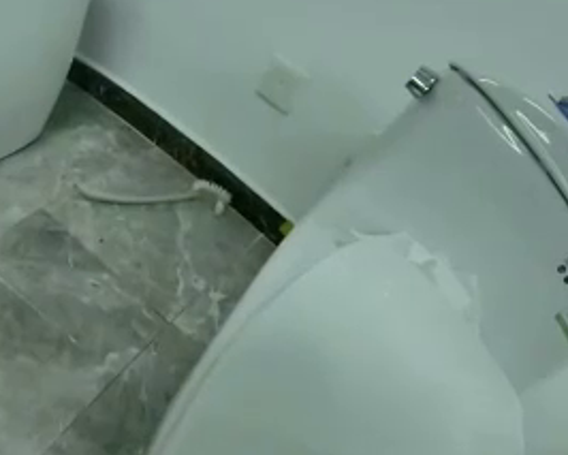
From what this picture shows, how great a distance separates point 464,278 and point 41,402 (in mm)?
685

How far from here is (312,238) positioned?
1.225ft

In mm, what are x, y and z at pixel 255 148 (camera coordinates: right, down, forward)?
(-69, -197, 832)

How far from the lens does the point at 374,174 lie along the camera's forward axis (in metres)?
0.390

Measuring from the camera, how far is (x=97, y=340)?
520 mm

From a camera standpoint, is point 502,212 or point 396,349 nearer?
point 396,349

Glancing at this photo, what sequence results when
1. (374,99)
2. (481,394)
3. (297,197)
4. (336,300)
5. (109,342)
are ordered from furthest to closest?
(297,197) → (374,99) → (109,342) → (481,394) → (336,300)

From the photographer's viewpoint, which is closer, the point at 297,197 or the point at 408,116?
the point at 408,116

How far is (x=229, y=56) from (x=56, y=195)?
0.503 meters

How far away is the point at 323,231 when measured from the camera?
38.9 cm

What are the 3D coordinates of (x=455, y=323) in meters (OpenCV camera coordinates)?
(0.177, 0.087, 0.303)

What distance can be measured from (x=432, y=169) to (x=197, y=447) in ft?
1.185

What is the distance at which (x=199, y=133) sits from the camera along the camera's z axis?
2.863 feet

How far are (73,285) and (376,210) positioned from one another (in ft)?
1.865

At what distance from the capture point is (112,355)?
1.695 feet

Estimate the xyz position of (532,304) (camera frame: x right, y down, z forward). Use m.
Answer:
(0.322, 0.074, 0.364)

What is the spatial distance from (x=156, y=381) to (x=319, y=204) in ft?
1.442

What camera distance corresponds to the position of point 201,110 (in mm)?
836

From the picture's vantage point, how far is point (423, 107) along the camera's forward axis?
1.130 feet

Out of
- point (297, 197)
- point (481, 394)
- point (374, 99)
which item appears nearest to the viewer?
point (481, 394)

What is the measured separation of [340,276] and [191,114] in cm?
74.7

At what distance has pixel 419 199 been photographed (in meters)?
0.388

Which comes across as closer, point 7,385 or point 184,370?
point 7,385
